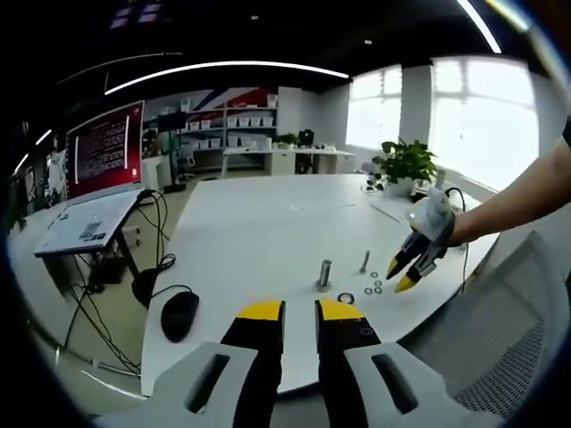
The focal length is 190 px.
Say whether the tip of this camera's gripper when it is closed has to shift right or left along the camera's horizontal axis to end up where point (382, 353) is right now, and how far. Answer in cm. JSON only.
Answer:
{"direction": "right", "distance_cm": 3.4}

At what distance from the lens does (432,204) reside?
23.3cm

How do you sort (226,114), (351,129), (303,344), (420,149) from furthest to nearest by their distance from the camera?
(226,114) → (351,129) → (420,149) → (303,344)

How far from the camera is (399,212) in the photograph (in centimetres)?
78.5

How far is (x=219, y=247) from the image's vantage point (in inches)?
19.32

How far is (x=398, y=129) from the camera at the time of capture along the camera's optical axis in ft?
9.121

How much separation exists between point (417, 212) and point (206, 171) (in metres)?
5.715

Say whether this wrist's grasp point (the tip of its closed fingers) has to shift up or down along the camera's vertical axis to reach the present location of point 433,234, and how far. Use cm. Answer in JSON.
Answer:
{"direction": "up", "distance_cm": 2.3}

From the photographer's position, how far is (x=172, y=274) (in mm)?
367

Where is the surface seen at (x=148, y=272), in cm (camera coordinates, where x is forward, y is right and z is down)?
(37.7, -40.3, 15.1)

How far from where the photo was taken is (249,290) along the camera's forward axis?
362 millimetres

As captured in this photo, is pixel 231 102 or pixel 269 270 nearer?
pixel 269 270

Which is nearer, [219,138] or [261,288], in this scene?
[261,288]

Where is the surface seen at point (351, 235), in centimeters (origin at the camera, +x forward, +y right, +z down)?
(58.5, 17.5, 6.1)

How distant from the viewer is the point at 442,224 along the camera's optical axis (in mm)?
232

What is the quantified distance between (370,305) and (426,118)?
2.925 metres

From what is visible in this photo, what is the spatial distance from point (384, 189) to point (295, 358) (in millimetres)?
1003

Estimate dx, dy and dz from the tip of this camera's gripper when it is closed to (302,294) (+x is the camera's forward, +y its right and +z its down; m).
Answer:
(0.235, 0.012, 0.107)

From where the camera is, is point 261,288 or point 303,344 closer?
point 303,344

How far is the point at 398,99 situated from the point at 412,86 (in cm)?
52.9

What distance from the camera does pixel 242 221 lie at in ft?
2.089

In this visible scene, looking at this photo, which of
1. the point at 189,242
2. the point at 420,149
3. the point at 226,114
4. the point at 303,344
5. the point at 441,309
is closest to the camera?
the point at 303,344

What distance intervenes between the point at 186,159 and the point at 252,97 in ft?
9.330

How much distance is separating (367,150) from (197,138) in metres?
4.772

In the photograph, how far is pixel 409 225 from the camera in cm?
67.7

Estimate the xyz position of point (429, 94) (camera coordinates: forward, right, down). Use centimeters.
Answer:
(179.5, 193.7, -179.6)

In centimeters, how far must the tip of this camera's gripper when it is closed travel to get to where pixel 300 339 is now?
20.7
